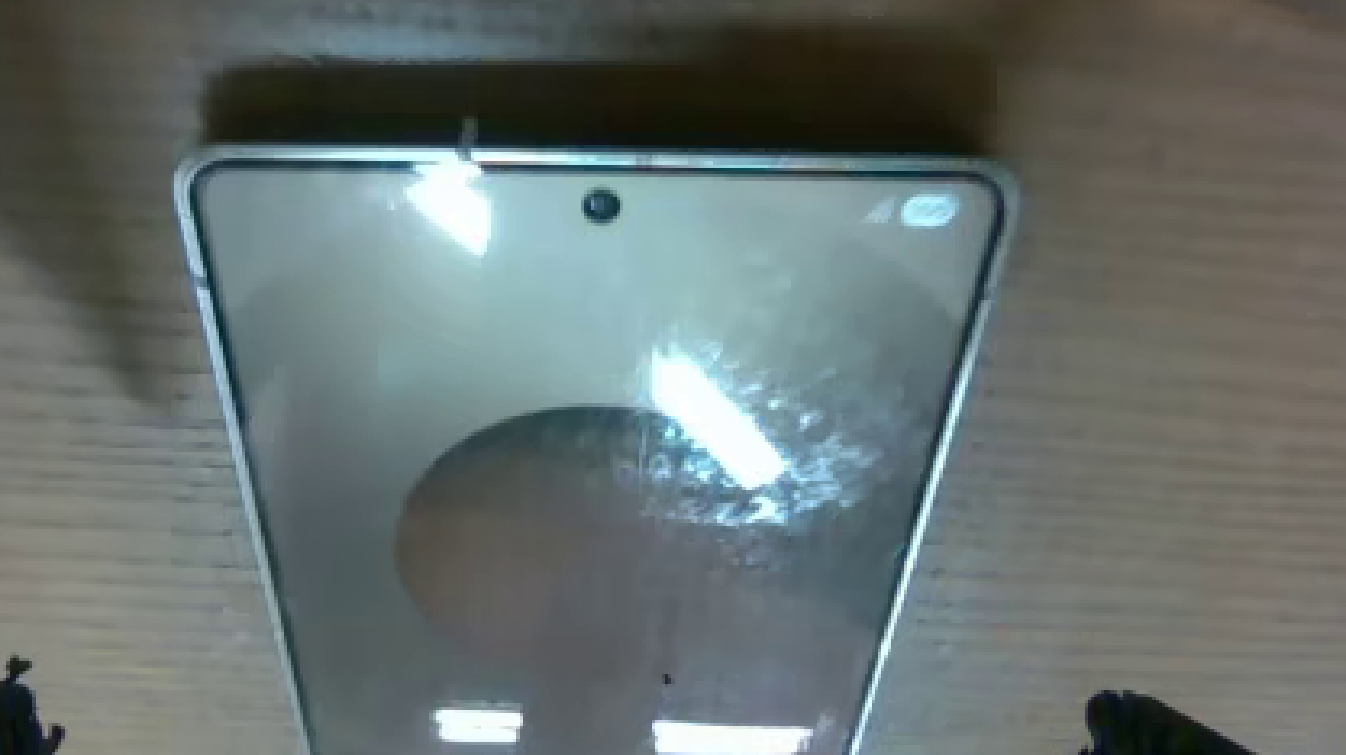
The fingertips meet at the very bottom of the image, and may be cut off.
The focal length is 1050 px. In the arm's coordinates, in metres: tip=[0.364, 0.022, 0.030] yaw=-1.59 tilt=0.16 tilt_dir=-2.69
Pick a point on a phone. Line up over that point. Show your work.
Phone: at (595, 362)
Going straight down, the gripper lands at: (566, 526)
Error right in the image ≈ 0.004 m
Error up in the image ≈ 0.023 m
Image right, in the arm's axes = (cos(yaw), sin(yaw)) = (cos(-1.59), sin(-1.59)) = (-0.019, -1.000)
Image up, in the arm's axes = (-sin(yaw), cos(yaw)) = (1.000, -0.019)
Move = error right × image right + error up × image up = 0.004 × (-0.019, -1.000) + 0.023 × (1.000, -0.019) = (0.023, -0.004) m
New position = tip + move = (0.364, 0.022) + (0.023, -0.004) = (0.387, 0.018) m
Distance to move = √(0.023² + (-0.004)²) = 0.023 m
Lined up to begin with (within 0.02 m)? 0.023 ≥ 0.02, so no
